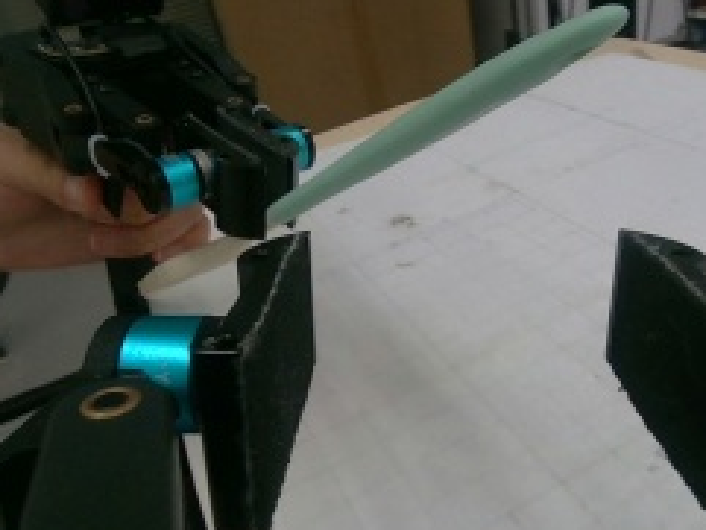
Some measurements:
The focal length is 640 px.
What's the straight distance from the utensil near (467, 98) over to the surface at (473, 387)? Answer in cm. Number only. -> 18.6
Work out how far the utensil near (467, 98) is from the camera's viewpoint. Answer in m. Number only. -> 0.121
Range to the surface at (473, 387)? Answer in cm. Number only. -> 28.2
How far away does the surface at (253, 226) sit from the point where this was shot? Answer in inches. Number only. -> 7.1
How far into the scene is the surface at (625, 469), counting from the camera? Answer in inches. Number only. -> 9.0
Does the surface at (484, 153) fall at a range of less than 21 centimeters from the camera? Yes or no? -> no
